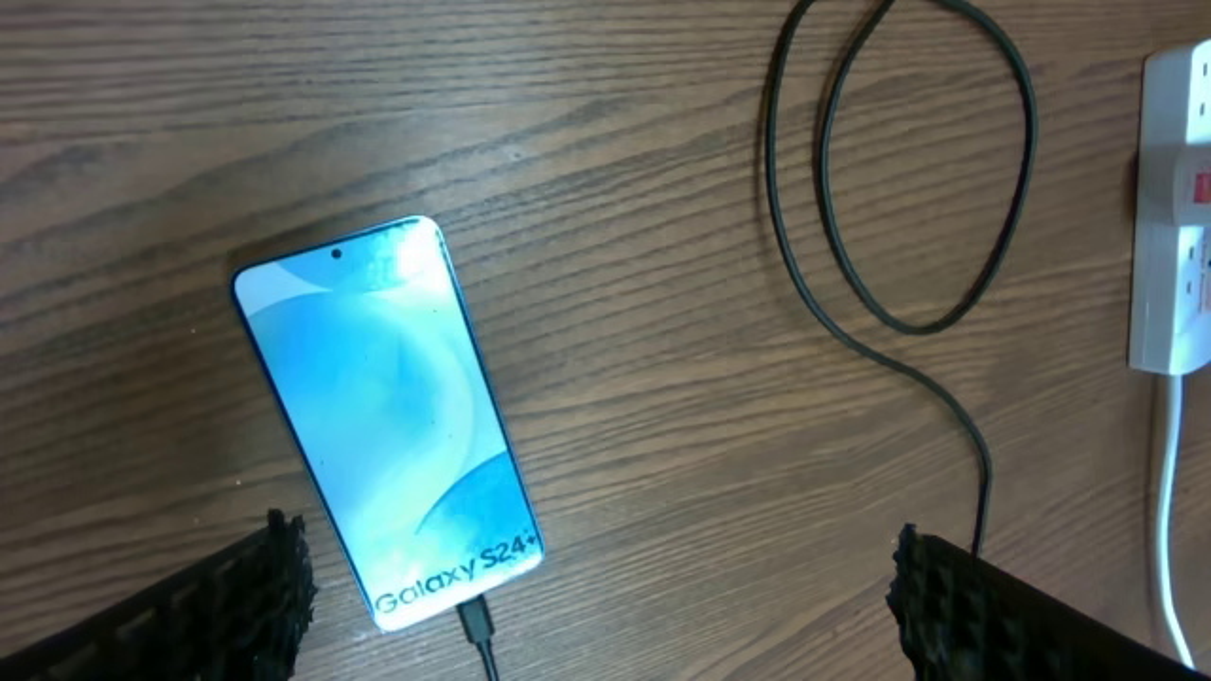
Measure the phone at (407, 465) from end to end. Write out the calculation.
True size ≈ 15.5 cm
Edge pixels: (329, 242), (455, 603)
Apparent size = √((455 − 329)² + (603 − 242)²) = 382 px
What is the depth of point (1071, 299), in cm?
38.6
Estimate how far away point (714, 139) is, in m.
0.275
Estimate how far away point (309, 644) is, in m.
0.249
